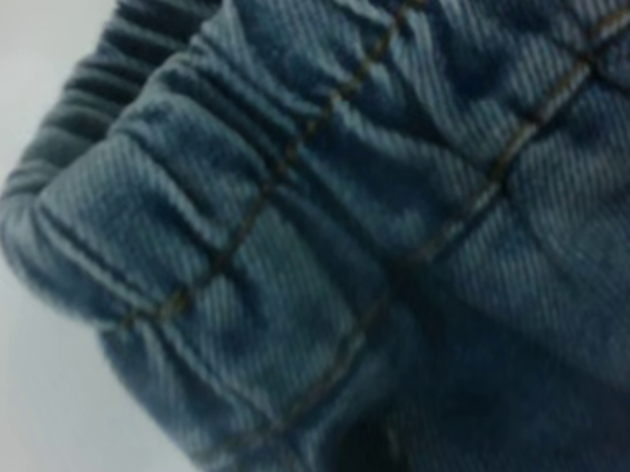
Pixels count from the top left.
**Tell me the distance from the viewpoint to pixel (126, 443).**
17.1 centimeters

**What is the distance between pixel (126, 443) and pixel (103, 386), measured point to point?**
1.3 centimeters

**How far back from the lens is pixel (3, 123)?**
17.1 centimeters

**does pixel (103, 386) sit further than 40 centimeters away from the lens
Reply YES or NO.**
NO

